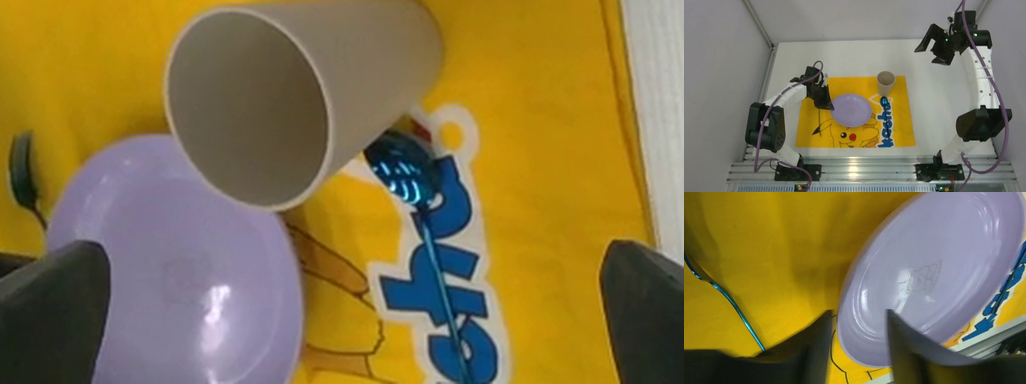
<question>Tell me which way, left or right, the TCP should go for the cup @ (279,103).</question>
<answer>left</answer>
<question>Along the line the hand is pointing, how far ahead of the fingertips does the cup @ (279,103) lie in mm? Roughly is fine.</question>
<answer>192 millimetres</answer>
